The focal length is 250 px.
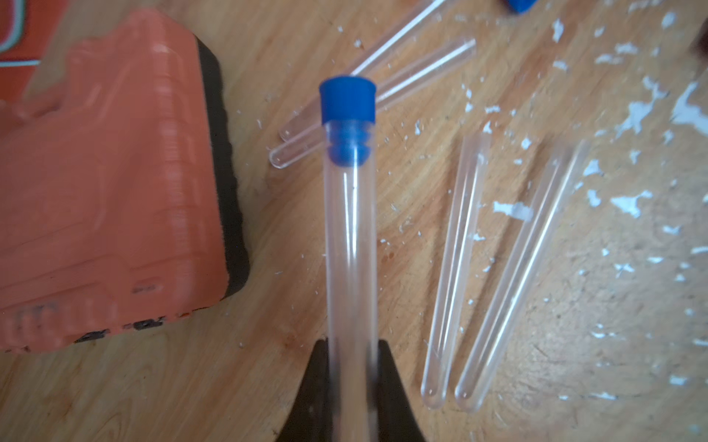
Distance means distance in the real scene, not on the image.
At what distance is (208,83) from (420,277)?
203 millimetres

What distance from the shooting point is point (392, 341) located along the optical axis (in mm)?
158

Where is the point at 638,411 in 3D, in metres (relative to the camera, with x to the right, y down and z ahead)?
(0.140, 0.093, 0.124)

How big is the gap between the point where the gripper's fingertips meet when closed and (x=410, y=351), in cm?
7.4

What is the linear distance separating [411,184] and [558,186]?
8.1 centimetres

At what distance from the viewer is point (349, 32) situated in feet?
0.596

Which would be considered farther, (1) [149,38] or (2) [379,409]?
(1) [149,38]

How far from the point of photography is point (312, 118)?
18.1cm

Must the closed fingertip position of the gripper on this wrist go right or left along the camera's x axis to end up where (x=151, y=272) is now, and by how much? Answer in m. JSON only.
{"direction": "left", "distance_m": 0.119}

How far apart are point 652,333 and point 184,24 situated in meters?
0.393

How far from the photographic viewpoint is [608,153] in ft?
0.442

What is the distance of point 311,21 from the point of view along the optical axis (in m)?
0.191

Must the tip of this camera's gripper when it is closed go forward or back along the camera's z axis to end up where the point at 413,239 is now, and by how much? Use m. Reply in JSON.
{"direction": "forward", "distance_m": 0.064}

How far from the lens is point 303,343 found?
175 millimetres

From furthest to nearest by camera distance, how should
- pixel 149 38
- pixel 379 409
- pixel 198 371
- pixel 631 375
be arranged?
pixel 198 371, pixel 149 38, pixel 631 375, pixel 379 409

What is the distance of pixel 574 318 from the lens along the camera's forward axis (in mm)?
134

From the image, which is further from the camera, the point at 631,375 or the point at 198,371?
the point at 198,371

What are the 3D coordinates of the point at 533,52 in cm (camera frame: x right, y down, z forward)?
(10.5, -9.1, 14.8)

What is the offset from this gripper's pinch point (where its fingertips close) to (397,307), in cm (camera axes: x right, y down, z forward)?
(2.5, 0.6, 6.4)

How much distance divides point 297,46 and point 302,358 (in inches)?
8.60

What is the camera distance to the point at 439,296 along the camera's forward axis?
0.153 meters

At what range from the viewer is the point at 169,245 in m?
0.140

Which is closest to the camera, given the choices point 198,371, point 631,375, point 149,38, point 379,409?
point 379,409

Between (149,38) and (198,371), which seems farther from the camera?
(198,371)

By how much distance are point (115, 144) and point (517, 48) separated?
10.13 inches

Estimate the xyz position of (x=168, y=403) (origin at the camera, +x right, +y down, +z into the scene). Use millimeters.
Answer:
(-156, 146, 203)

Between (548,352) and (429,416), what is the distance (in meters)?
0.077
